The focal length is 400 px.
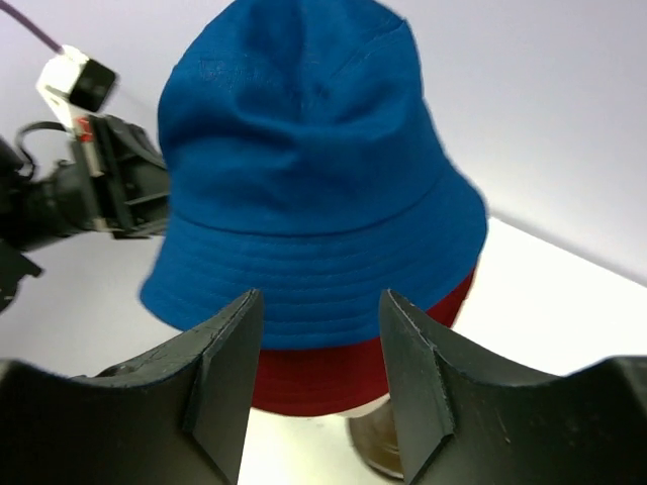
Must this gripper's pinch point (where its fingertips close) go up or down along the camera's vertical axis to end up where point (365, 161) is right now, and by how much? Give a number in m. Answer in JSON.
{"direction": "up", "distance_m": 0.057}

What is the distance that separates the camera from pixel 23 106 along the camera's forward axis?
54.0cm

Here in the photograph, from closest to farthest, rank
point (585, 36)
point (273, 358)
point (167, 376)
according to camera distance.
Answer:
1. point (167, 376)
2. point (273, 358)
3. point (585, 36)

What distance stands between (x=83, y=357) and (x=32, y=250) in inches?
13.94

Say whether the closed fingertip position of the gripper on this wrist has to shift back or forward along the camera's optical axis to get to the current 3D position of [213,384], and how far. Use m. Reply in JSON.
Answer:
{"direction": "back", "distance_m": 0.067}

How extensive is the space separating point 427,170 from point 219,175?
10.8 cm

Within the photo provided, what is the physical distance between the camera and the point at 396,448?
1.537 feet

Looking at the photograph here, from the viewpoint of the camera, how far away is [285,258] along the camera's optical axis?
0.193 metres

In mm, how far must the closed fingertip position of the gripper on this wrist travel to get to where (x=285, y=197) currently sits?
57

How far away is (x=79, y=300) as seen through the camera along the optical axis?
583 millimetres

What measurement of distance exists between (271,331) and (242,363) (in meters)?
0.082

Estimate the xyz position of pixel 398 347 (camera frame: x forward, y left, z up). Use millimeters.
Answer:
(112, -22, -30)

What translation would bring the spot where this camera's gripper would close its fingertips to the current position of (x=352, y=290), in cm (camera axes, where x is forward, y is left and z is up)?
(4.6, -1.8, -0.5)

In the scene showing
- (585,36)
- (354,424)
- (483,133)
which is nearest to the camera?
(585,36)

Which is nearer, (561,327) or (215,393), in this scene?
(215,393)

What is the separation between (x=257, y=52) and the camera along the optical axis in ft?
0.636

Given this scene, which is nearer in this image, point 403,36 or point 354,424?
point 403,36

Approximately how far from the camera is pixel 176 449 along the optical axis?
0.064 metres

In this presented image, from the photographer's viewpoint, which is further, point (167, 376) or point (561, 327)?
point (561, 327)

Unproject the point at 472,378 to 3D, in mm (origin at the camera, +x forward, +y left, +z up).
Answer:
(63, -24, -22)

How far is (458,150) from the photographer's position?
0.662 m

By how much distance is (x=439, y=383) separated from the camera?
75mm

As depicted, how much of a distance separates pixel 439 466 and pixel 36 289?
0.632m

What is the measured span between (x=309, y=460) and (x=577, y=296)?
1.403 ft

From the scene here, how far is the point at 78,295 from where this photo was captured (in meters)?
0.578

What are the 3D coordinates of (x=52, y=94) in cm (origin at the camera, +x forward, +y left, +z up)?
(31.5, 21.5, 11.7)

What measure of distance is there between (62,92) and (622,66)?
51.3cm
